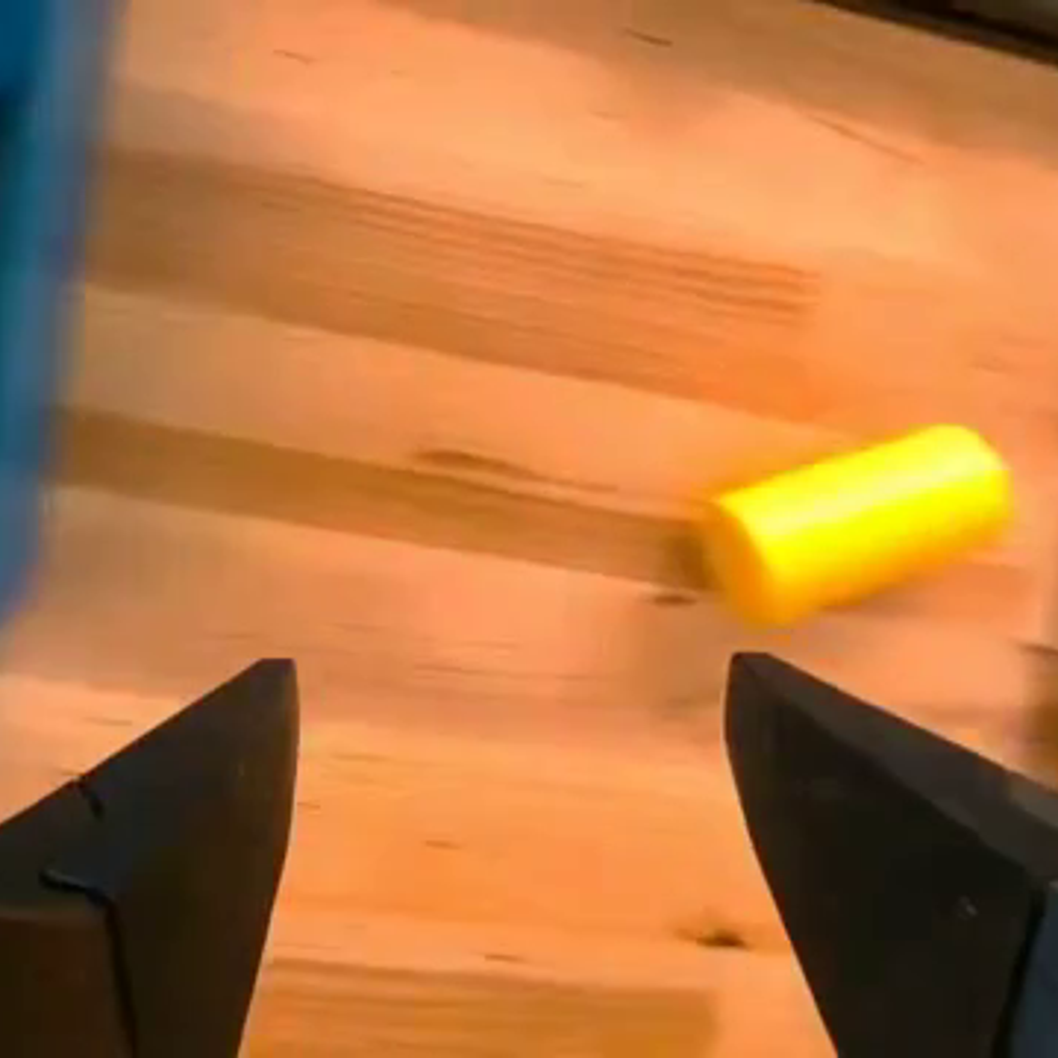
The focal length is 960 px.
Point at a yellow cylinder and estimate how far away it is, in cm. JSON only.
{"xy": [856, 521], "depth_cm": 20.9}
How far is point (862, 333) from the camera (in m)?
0.234
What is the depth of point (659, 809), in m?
0.237
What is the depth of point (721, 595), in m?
0.233
